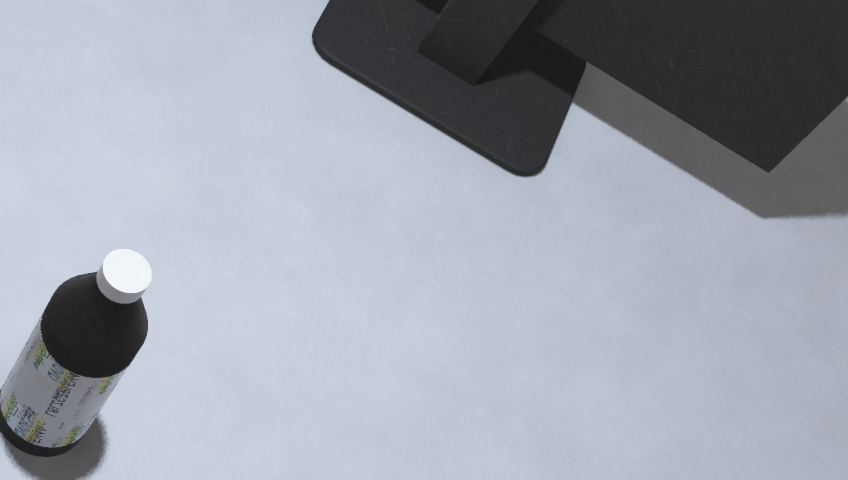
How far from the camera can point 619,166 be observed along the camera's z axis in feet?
5.36

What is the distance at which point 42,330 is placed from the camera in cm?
118.3

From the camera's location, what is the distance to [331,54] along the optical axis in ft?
5.08

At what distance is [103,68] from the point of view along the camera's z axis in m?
1.46

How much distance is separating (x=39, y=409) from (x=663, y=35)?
0.59 metres

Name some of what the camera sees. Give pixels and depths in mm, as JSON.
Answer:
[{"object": "bottle", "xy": [76, 356], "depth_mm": 1166}]

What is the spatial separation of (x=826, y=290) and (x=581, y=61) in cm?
28.9

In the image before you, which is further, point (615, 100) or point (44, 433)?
point (615, 100)

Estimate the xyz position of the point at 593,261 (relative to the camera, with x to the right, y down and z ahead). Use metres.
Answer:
(0.137, 0.017, 1.566)

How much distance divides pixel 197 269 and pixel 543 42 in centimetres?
41.7

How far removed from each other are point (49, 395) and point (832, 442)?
678mm

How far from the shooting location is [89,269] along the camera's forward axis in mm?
1361

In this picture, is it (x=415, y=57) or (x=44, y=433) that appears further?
(x=415, y=57)

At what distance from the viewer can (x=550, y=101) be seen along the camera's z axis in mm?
1625

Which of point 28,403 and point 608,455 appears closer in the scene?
point 28,403

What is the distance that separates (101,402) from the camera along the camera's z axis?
1229mm

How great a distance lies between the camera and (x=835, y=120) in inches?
70.17

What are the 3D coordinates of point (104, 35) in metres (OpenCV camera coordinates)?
(-0.244, -0.156, 1.474)
